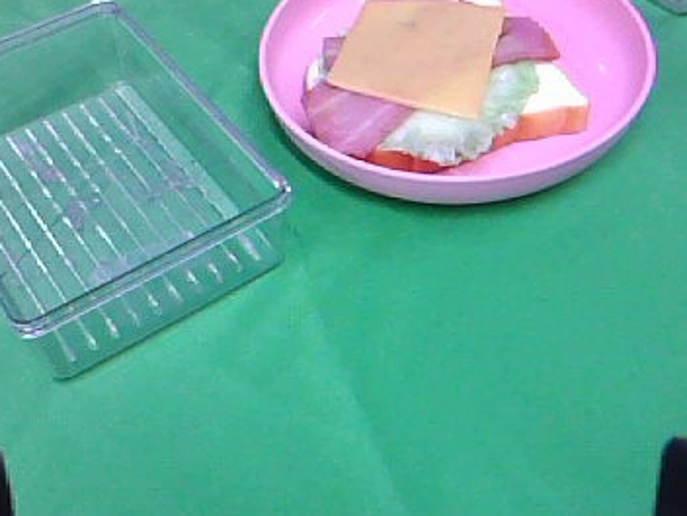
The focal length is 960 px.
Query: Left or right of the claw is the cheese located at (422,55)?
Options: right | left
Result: right
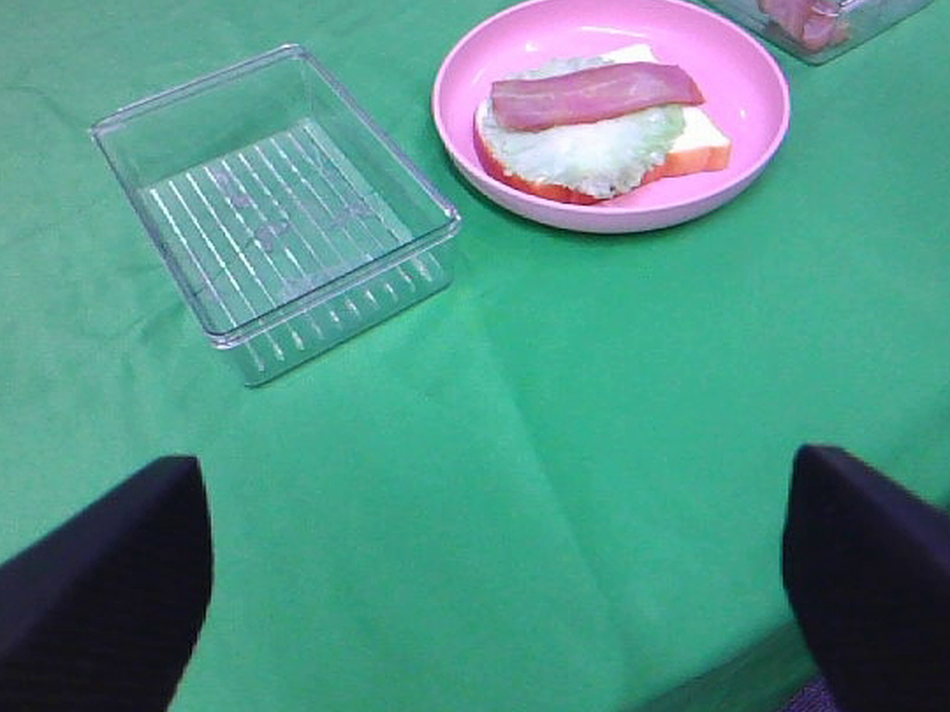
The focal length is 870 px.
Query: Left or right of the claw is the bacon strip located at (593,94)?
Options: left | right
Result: right
